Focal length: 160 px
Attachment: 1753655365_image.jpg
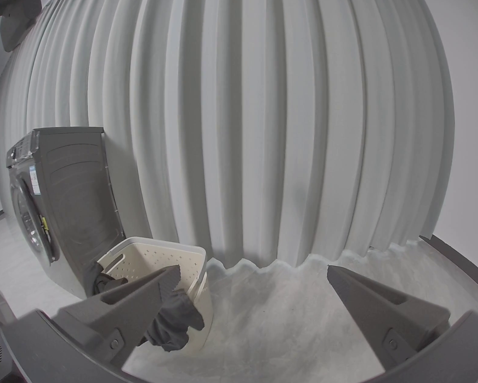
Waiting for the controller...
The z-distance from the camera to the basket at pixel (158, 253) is 582 millimeters.
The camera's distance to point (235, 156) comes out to 710 millimeters.
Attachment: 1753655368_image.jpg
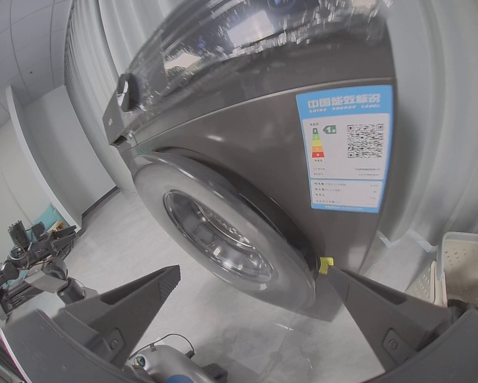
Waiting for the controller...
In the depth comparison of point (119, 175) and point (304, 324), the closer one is point (304, 324).
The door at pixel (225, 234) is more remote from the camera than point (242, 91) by 409 millimeters.
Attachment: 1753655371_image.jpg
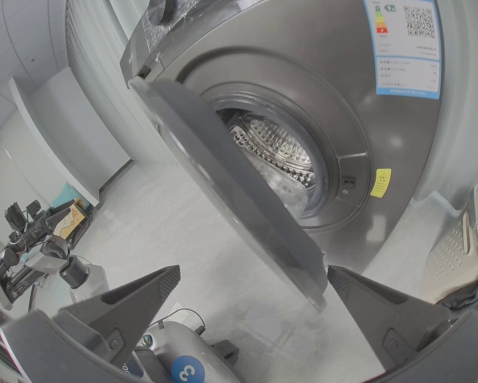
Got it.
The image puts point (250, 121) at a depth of 614 millimeters.
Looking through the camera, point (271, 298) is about 529 millimeters away.
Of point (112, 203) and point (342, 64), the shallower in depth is point (342, 64).
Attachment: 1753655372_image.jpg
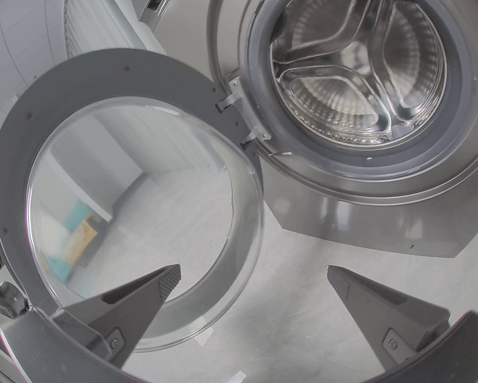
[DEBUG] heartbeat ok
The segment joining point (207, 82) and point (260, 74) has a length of 85 millimeters.
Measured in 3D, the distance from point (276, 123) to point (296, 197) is 199 millimeters.
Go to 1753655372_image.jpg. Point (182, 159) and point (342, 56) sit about 1654 millimeters from each other.
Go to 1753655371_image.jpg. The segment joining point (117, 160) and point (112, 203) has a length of 1246 millimeters.
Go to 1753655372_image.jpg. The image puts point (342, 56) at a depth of 286 millimeters.
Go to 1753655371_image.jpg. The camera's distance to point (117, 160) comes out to 2825 millimeters.
